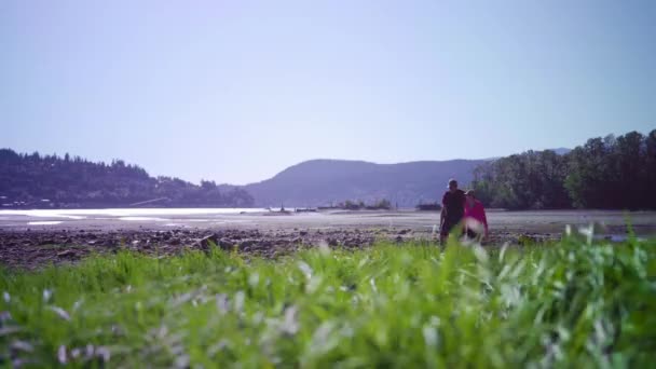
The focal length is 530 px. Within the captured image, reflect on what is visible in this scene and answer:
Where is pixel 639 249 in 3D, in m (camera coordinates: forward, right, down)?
(3.94, 2.33, 0.49)

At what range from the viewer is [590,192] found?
68188mm

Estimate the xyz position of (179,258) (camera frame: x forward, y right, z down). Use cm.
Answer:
(702, -198, 99)

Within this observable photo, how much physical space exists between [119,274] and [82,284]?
0.40 m

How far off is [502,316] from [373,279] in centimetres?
116

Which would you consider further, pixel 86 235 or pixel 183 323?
pixel 86 235

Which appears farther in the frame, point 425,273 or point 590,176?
point 590,176

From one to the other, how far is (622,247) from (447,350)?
230 centimetres

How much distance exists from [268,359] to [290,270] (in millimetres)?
2491

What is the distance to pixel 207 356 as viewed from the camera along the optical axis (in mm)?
2734

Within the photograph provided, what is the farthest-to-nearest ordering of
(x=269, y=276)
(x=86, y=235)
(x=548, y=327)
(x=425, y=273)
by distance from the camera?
(x=86, y=235), (x=269, y=276), (x=425, y=273), (x=548, y=327)

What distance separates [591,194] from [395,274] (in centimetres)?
7240

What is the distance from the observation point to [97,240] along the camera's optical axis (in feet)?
68.2

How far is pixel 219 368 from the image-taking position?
2.72 meters

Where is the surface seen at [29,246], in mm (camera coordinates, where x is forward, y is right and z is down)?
(18375, -10437, 2171)

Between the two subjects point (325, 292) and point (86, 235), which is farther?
point (86, 235)

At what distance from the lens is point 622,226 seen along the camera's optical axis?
96.7ft

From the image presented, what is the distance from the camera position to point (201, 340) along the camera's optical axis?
2859 mm

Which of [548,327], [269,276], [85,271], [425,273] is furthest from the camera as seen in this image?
[85,271]

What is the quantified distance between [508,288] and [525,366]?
1.20 meters

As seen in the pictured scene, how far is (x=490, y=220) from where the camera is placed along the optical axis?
139 feet

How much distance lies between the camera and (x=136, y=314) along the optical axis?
151 inches

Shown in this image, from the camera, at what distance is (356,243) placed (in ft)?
59.7
